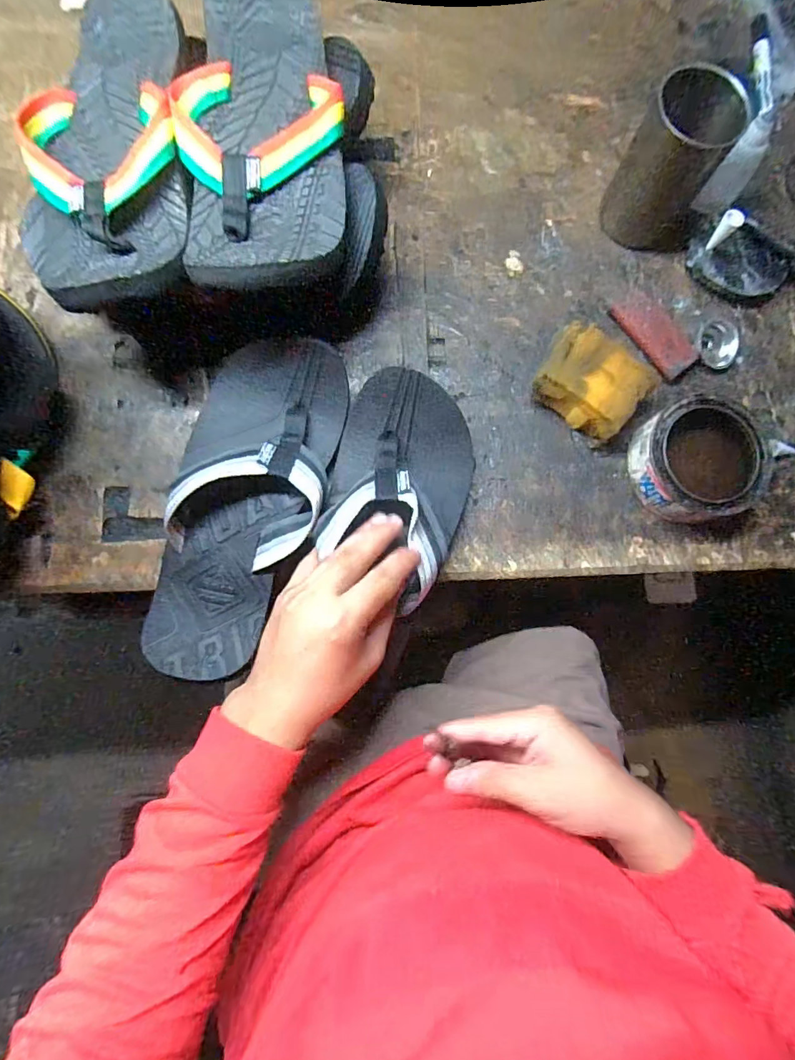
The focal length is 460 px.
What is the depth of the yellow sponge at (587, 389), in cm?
41.7
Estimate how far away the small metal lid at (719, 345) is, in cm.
45.2
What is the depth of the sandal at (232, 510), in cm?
37.4
